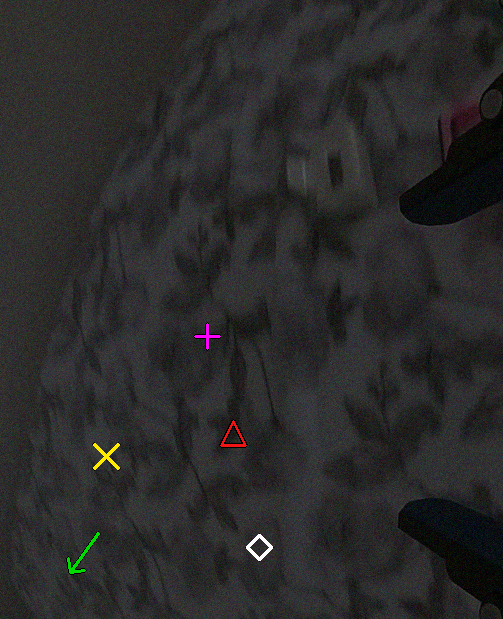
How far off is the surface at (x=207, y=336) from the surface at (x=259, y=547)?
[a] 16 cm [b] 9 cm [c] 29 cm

a

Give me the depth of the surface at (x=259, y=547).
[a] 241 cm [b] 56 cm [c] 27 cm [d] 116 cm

c

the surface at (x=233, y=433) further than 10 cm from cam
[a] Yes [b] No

a

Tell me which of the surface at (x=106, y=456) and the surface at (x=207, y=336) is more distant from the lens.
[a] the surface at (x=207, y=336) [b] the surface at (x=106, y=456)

b

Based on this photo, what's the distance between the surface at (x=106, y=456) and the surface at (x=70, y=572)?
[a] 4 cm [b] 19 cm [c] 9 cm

b

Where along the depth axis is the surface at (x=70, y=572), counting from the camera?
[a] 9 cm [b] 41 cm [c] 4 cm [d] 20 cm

b

